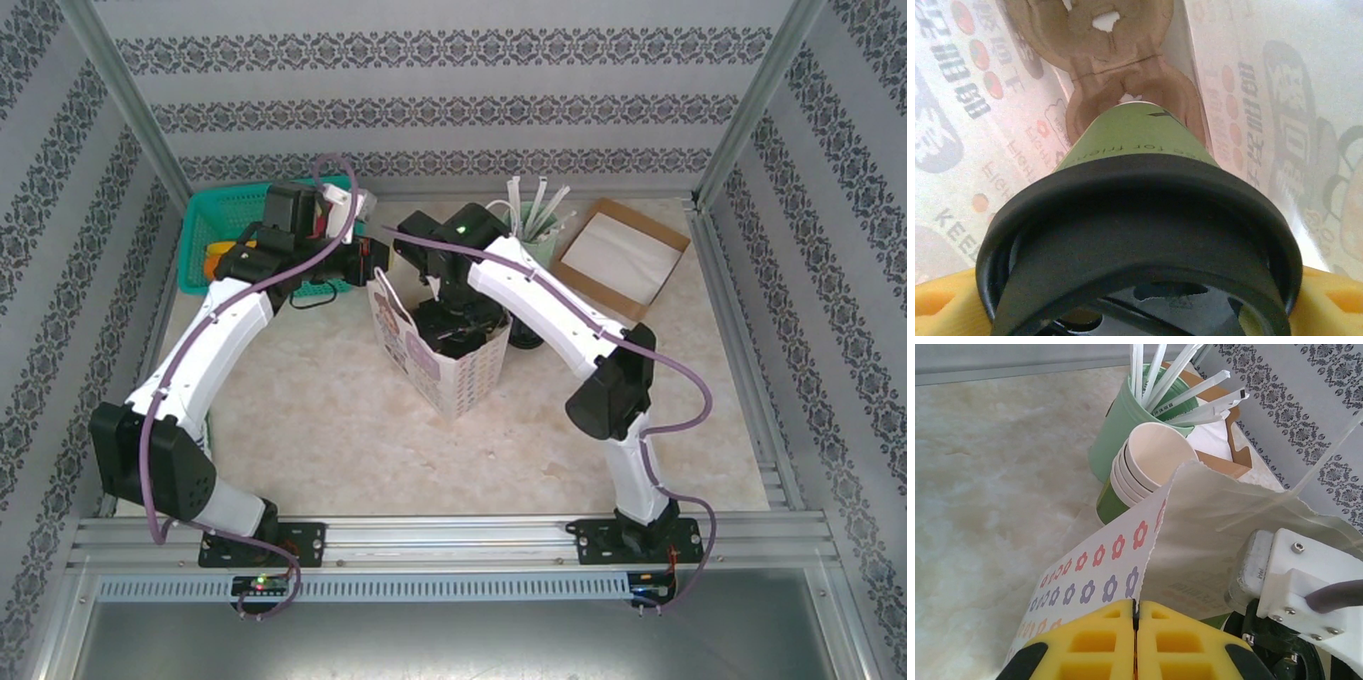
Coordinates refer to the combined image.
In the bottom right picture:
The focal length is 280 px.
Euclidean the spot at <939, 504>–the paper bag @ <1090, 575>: 276mm
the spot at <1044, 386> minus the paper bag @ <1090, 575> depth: 319mm
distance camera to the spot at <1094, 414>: 491mm
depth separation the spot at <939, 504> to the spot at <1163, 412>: 63mm
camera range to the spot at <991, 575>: 318mm
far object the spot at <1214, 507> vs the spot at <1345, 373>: the spot at <1345, 373>
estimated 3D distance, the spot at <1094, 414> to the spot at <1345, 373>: 521mm
